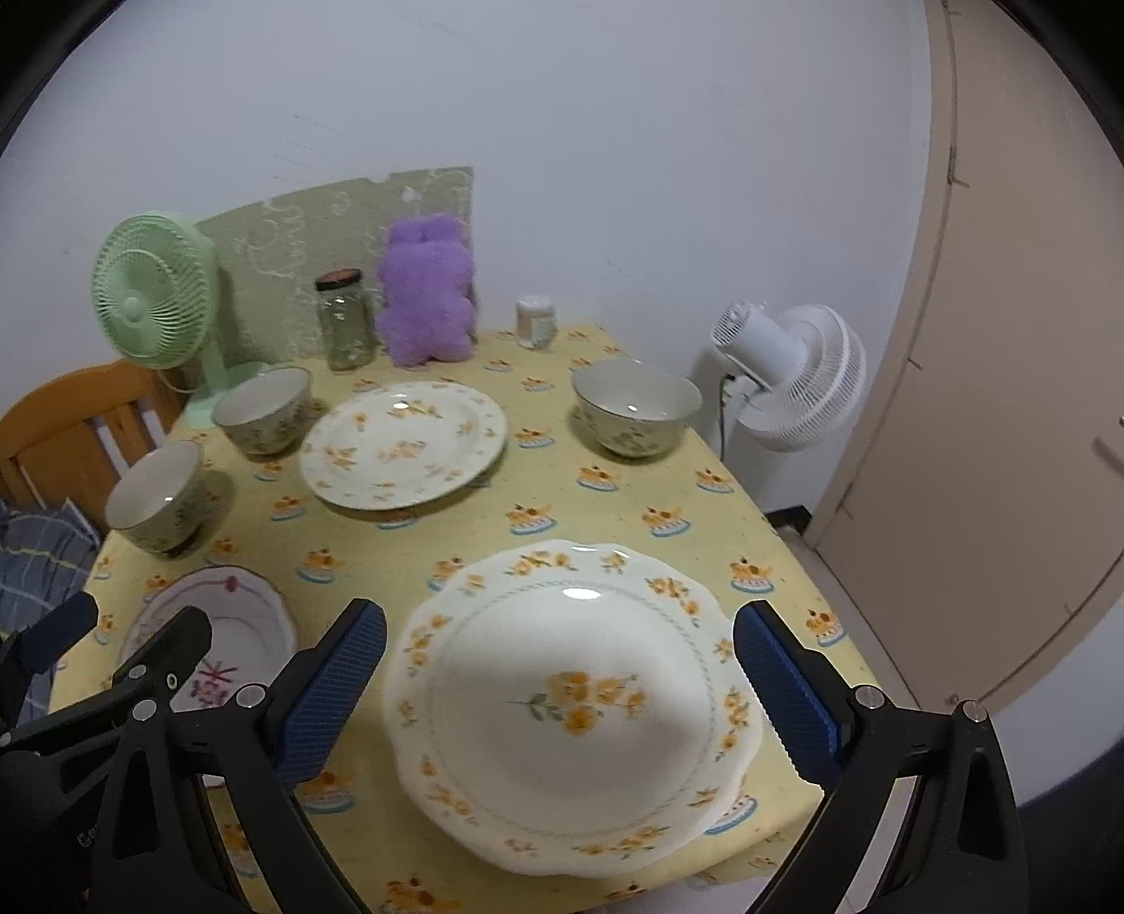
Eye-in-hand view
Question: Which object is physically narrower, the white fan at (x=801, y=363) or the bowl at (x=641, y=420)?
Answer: The bowl

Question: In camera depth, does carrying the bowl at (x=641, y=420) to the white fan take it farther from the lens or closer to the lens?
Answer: Farther

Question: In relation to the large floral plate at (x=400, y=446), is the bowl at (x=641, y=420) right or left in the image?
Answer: Right

